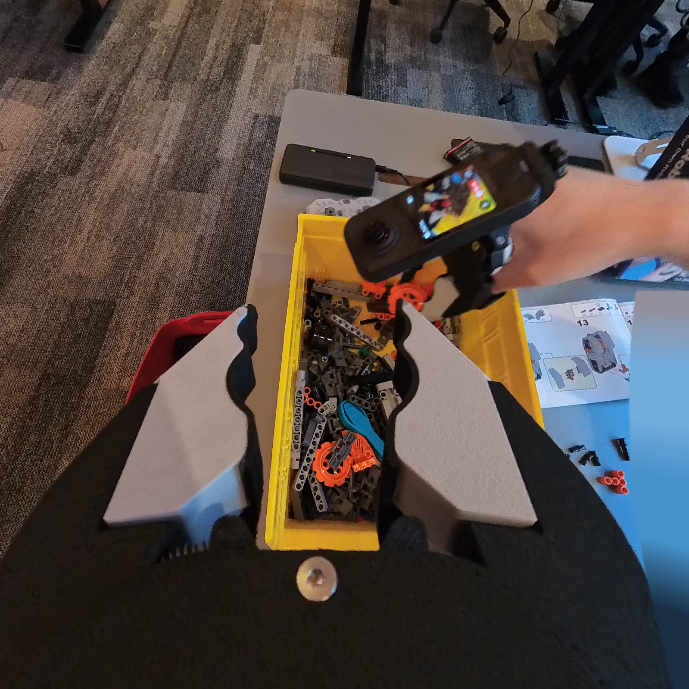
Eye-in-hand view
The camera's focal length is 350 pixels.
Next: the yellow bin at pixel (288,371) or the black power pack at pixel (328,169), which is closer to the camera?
The yellow bin.
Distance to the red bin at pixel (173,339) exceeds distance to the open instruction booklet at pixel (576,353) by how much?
Approx. 18.9 inches.
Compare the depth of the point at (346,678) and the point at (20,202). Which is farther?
The point at (20,202).
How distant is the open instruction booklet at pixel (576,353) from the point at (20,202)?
Approx. 67.6 inches.
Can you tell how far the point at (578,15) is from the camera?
Approx. 86.0 inches.
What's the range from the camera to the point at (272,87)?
Approx. 62.8 inches.
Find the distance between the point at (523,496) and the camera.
Approx. 2.6 inches.
